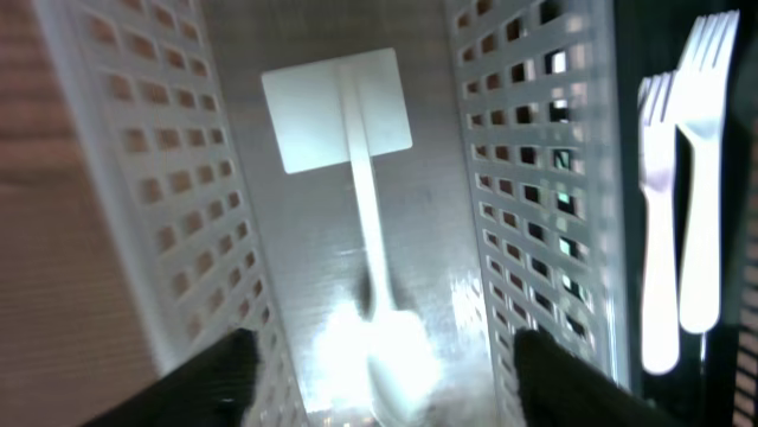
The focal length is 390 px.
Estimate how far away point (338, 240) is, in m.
0.18
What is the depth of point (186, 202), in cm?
12.0
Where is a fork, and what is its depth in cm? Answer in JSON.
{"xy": [656, 123], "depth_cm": 18.1}
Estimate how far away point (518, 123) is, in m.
0.13
